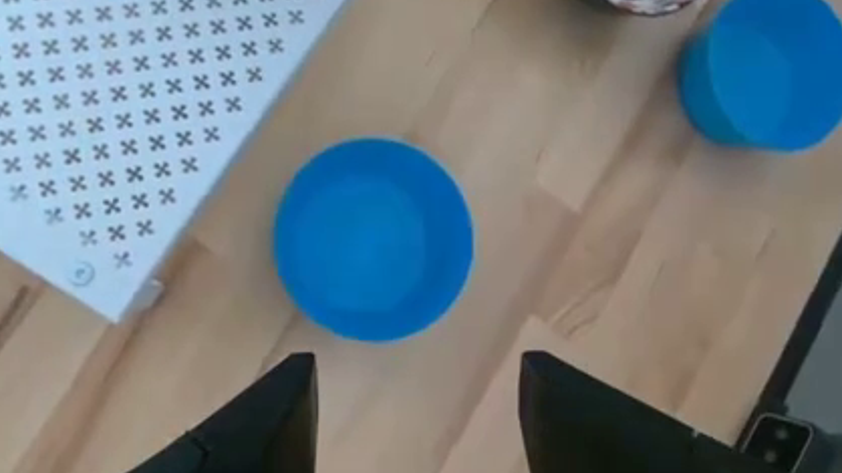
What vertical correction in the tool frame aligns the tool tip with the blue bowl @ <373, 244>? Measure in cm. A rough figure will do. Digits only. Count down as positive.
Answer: 7
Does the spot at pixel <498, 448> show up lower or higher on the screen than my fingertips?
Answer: lower
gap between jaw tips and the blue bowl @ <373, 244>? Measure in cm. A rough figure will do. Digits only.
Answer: 32
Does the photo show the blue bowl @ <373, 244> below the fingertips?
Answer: no
